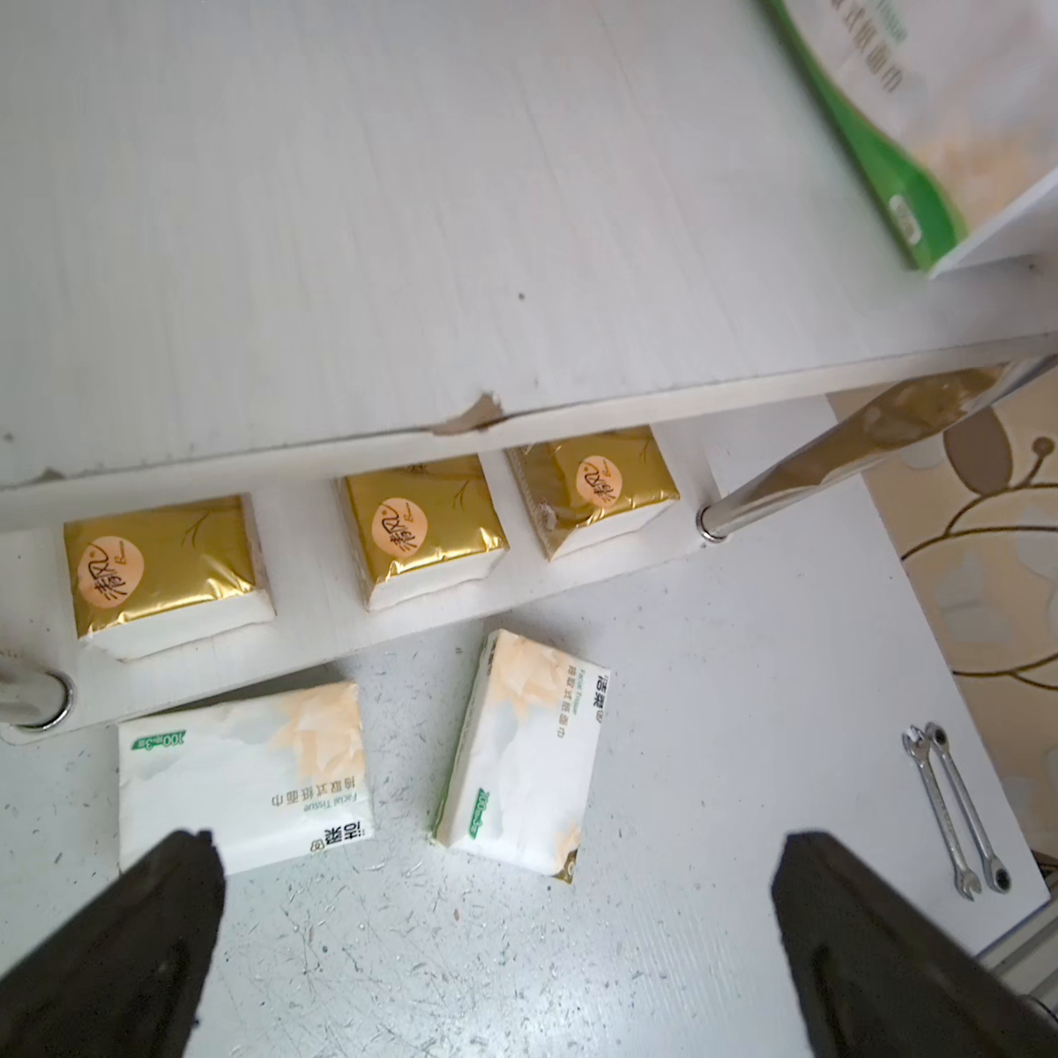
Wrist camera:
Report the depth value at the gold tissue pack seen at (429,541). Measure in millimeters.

323 millimeters.

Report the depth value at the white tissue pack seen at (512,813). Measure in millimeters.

374 millimeters.

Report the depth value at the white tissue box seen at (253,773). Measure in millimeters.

338 millimeters.

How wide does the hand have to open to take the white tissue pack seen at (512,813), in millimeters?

92 millimeters.

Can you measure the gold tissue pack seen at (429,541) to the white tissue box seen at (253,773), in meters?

0.162 meters.

